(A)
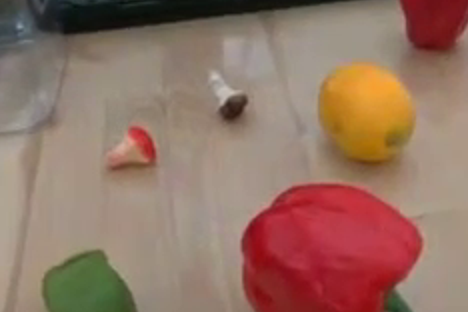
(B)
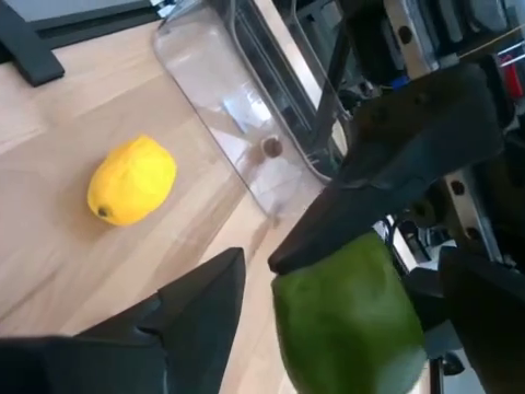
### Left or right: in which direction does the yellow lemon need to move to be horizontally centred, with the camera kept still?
right

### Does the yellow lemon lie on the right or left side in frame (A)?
right

